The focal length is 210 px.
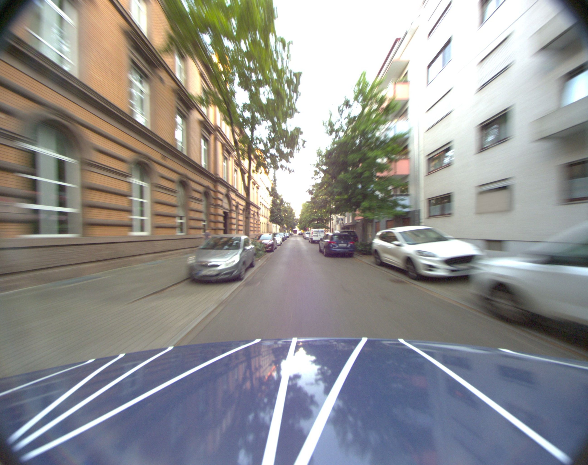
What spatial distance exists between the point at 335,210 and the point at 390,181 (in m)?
4.18

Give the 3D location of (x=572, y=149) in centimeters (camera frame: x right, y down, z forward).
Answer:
(829, -254, 618)

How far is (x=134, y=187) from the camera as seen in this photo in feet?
29.6

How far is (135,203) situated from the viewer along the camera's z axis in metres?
9.01

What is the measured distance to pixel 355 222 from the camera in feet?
93.0

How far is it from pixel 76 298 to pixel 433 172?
16268mm

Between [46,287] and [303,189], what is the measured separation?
75.5ft

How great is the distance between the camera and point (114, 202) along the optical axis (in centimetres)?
753

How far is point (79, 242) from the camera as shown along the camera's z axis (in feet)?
20.6

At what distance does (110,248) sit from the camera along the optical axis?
7.33 metres

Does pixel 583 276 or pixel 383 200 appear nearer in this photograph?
pixel 583 276

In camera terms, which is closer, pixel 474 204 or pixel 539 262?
pixel 539 262

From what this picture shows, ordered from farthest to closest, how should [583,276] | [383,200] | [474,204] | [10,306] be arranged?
[383,200], [474,204], [10,306], [583,276]

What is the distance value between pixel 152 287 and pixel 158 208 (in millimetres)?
5356

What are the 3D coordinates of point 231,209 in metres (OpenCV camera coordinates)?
(-6.29, -2.57, 20.58)

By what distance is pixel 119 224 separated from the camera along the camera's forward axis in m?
7.71

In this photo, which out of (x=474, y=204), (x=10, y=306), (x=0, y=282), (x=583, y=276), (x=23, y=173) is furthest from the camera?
(x=474, y=204)

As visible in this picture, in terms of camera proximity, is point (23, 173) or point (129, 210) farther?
point (129, 210)

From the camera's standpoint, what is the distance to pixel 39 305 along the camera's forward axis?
4.38 meters

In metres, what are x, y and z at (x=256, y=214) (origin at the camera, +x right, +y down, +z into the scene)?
(-6.44, -3.43, 34.69)

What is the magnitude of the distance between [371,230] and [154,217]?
2096 cm

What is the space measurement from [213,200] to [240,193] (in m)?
8.74

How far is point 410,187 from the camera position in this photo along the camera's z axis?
1495 centimetres
